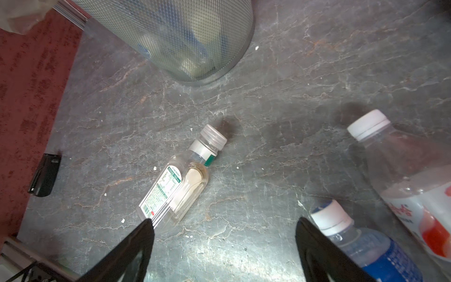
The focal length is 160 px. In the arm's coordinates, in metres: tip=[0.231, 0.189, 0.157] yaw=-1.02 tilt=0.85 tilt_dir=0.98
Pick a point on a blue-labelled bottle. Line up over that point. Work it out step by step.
Blue-labelled bottle: at (370, 249)
Going straight down, the gripper lands at: (265, 203)
Error right in the image ≈ 0.095 m
Error up in the image ≈ -0.028 m
Image right, in the arm's axes = (cos(yaw), sin(yaw)) = (cos(-1.02), sin(-1.02)) = (0.523, -0.852)
Image up, in the arm's axes = (-sin(yaw), cos(yaw)) = (0.852, 0.523)
Move = error right · image right + error up · image up = 0.095 · (0.523, -0.852) + (-0.028) · (0.852, 0.523) = (0.026, -0.096) m
Goal = tip + move = (0.231, 0.189) + (0.026, -0.096) = (0.257, 0.093) m
Distance to move = √(0.026² + (-0.096)²) = 0.099 m
Lined up to begin with (within 0.02 m)? 0.099 ≥ 0.02, so no
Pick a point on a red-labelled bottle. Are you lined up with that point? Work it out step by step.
Red-labelled bottle: at (410, 186)
Going straight down, the gripper lands at: (265, 203)
Error right in the image ≈ 0.130 m
Error up in the image ≈ 0.021 m
Image right, in the arm's axes = (cos(yaw), sin(yaw)) = (cos(-1.02), sin(-1.02)) = (0.523, -0.852)
Image up, in the arm's axes = (-sin(yaw), cos(yaw)) = (0.852, 0.523)
Move = error right · image right + error up · image up = 0.130 · (0.523, -0.852) + 0.021 · (0.852, 0.523) = (0.086, -0.100) m
Goal = tip + move = (0.231, 0.189) + (0.086, -0.100) = (0.317, 0.089) m
Distance to move = √(0.086² + (-0.100)²) = 0.132 m
Lined up (within 0.02 m)? 0.132 ≥ 0.02, so no
